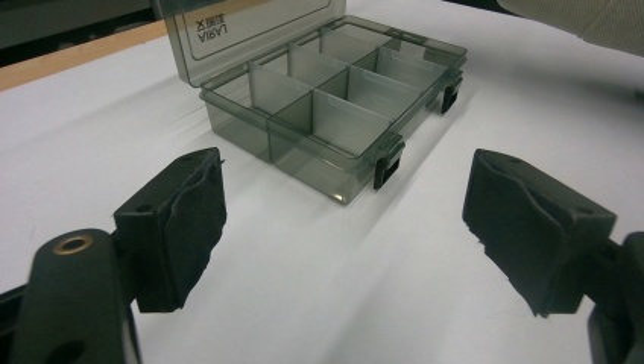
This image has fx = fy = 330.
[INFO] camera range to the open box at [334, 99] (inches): 8.9
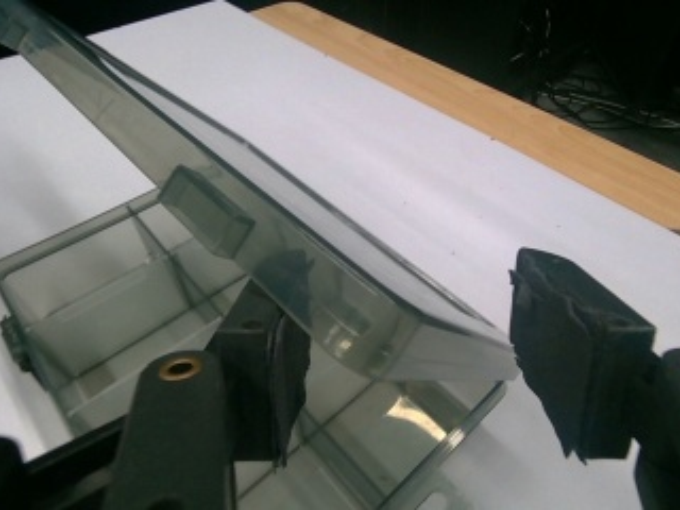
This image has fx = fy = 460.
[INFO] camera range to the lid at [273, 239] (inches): 3.0
